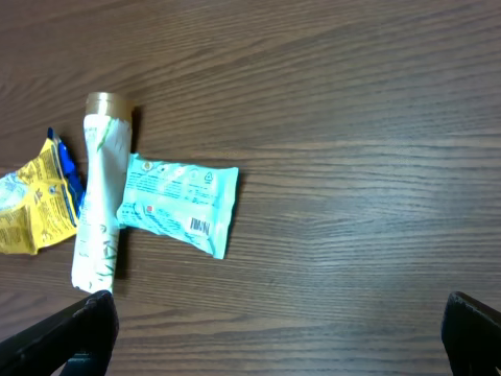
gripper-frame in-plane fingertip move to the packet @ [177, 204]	left: 99 mm / down: 83 mm
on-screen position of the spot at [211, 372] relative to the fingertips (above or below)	below
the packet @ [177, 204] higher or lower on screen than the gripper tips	higher
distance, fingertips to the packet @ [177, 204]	258 mm
